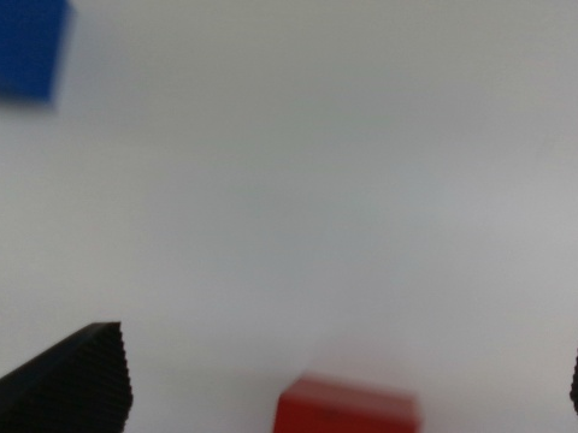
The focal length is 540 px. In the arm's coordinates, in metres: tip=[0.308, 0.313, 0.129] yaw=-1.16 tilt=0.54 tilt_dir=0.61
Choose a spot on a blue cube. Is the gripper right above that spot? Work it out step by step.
Blue cube: at (4, 31)
Where the gripper would land: (381, 336)
Gap right in the picture ≈ -0.156 m
Gap up in the picture ≈ 0.125 m
Picture right, in the arm's axes = (cos(yaw), sin(yaw)) = (cos(-1.16), sin(-1.16)) = (0.399, -0.917)
Picture up, in the arm's axes = (-sin(yaw), cos(yaw)) = (0.917, 0.399)
Move = gap right × picture right + gap up × picture up = -0.156 × (0.399, -0.917) + 0.125 × (0.917, 0.399) = (0.052, 0.193) m
New position = tip + move = (0.308, 0.313) + (0.052, 0.193) = (0.360, 0.506) m
Length of the move = √(0.052² + 0.193²) = 0.200 m
Lined up (within 0.02 m)? 0.200 ≥ 0.02, so no
